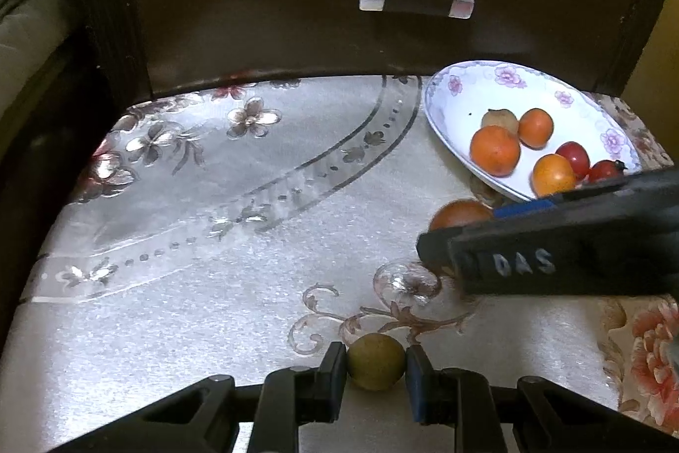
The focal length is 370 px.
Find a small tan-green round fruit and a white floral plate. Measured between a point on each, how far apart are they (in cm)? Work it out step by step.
Small tan-green round fruit: pixel (377, 357), depth ≈ 14.2 cm
White floral plate: pixel (464, 90), depth ≈ 28.1 cm
Gap across the image ≈ 20.0 cm
Depth gap = 28.1 - 14.2 = 13.9 cm
Straight-line distance = √(gap across the image² + depth gap²) = √(20.0² + 13.9²) = 24.4 cm
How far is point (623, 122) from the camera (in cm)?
32.5
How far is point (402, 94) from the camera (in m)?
0.286
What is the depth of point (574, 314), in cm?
20.0
